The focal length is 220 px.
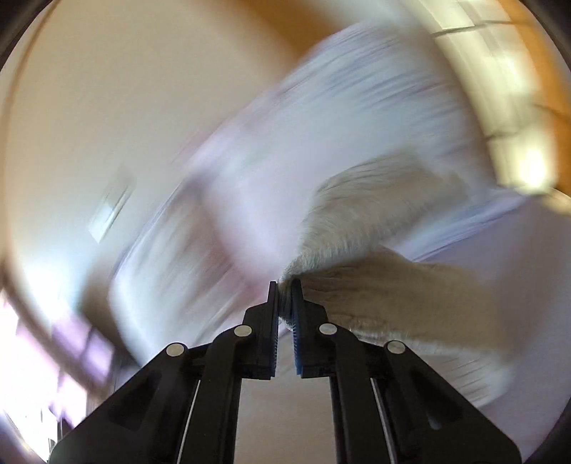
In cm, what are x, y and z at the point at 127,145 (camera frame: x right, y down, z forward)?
(-36.2, -20.0, 38.0)

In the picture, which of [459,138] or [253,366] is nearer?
[253,366]

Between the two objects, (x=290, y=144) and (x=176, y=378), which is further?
(x=290, y=144)

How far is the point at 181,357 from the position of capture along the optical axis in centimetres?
6.2

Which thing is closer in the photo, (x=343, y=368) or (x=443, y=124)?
(x=343, y=368)

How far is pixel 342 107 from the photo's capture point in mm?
214

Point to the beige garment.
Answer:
(392, 292)

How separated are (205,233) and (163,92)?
1.069 feet

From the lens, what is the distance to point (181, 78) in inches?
13.46

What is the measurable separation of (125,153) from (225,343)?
518mm

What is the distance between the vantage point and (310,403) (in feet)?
0.65

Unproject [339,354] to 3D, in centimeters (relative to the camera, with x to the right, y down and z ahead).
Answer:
(1.7, 3.9, 6.2)

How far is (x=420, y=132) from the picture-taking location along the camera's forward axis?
0.18 meters

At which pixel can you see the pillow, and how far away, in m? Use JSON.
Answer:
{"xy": [321, 125], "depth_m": 0.232}

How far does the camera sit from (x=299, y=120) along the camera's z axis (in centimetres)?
24.0

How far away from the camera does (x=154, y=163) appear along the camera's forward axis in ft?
1.28

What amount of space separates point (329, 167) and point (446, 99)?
166 millimetres

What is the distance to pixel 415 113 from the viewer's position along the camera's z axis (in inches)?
6.96

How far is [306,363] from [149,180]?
1.556 feet
